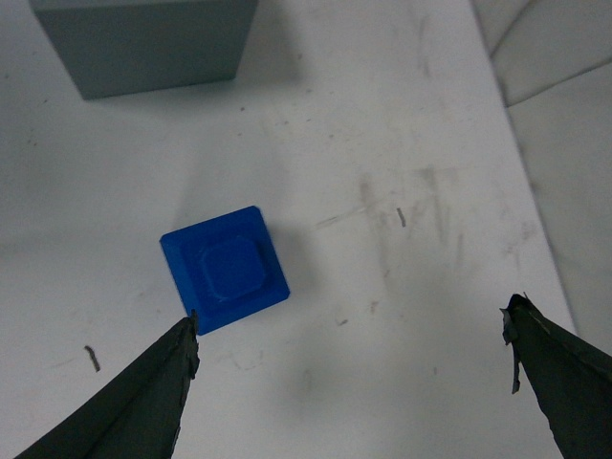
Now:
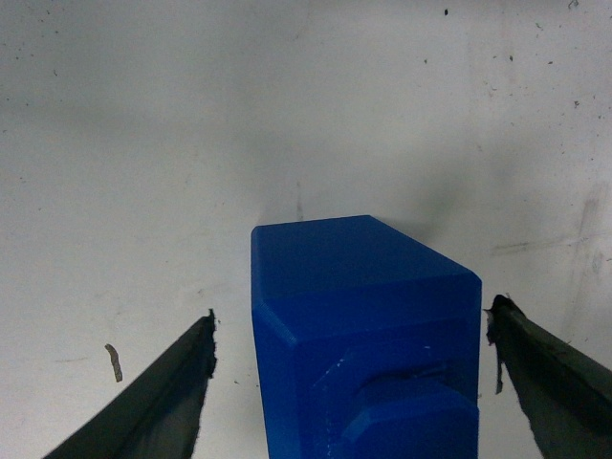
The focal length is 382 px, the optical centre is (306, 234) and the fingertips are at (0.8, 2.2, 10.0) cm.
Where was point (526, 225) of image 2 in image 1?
[330, 206]
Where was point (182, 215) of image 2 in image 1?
[119, 249]
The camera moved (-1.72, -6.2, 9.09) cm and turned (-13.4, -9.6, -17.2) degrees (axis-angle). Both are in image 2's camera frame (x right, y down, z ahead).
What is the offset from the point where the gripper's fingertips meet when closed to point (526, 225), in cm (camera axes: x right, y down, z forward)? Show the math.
Same point in image 1: (330, 206)
Lens distortion: small
With the camera's turn undone = (330, 206) rotated by (13.4, 9.6, 17.2) degrees = (419, 131)
Disparity in x = 419 - 526 = -107 px
Pixels from centre = 419 - 306 = 113 px
Depth = (focal length * move right - pixels from centre * move ahead) / disparity = (382 * (-1.72) - 113 * 9.09) / (-107) = (-657.04 - 1027.17) / (-107) = -1684.21 / (-107) = 15.7 cm
Right of the camera = (x - centre x) * depth / focal length = (526 - 306) * 15.7 / 382 = 9.0 cm
Down from the camera = (y - centre y) * depth / focal length = (225 - 234) * 15.7 / 382 = -0.4 cm
From the fingertips = (right, down, depth) - fingertips = (9.0, -0.4, 15.7) - (0.8, 2.2, 10.0) = (8.2, -2.6, 5.7) cm
Between the fingers? no
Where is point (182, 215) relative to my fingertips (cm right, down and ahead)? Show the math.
Same point in image 1: (119, 249)
Lens distortion: small
With the camera's turn undone = (119, 249) rotated by (13.4, 9.6, 17.2) degrees = (204, 116)
Disparity in y = 116 - 215 = -99 px
Pixels from centre = 116 - 234 = -118 px
Depth = (focal length * move down - pixels from centre * move ahead) / disparity = (382 * (-6.2) - (-118) * 9.09) / (-99) = (-2368.4 - (-1072.62)) / (-99) = -1295.78 / (-99) = 13.1 cm
Right of the camera = (x - centre x) * depth / focal length = (182 - 306) * 13.1 / 382 = -4.3 cm
Down from the camera = (y - centre y) * depth / focal length = (215 - 234) * 13.1 / 382 = -0.7 cm
From the fingertips = (right, down, depth) - fingertips = (-4.3, -0.7, 13.1) - (0.8, 2.2, 10.0) = (-5.1, -2.9, 3.1) cm
Between the fingers? no
